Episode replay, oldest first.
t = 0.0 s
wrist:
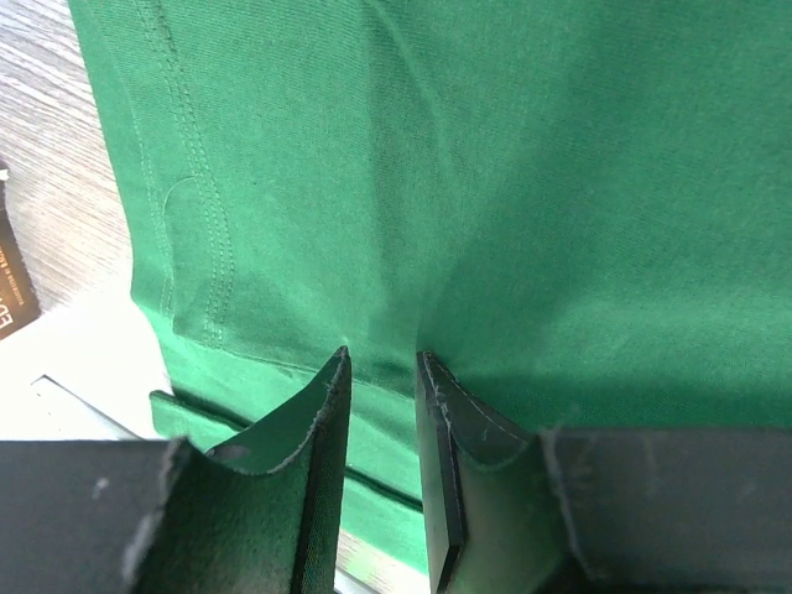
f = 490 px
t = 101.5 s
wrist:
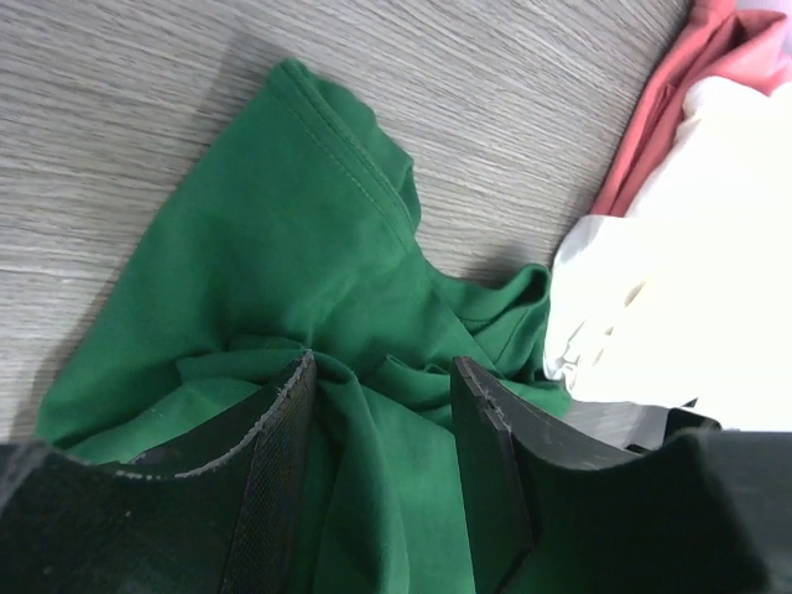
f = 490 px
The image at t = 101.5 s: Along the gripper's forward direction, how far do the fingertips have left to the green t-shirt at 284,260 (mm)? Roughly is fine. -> About 38 mm
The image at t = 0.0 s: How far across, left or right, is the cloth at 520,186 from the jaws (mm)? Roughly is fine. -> Right 30 mm
